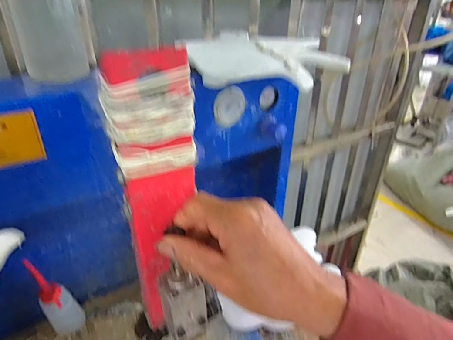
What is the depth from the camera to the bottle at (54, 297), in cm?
54.9
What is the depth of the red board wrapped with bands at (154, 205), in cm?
27.3
